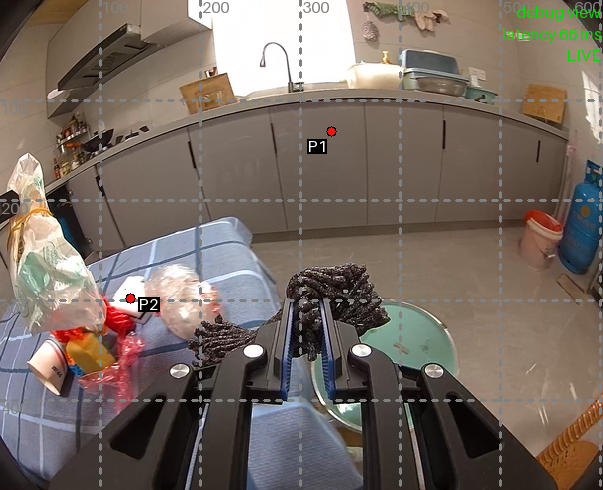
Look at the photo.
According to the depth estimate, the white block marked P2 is 28 cm from the camera.
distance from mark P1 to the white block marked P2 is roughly 101 cm
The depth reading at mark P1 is 99 cm.
